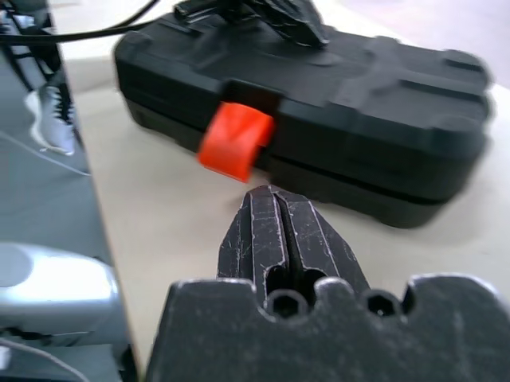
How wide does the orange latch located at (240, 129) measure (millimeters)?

29

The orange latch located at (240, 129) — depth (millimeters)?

160

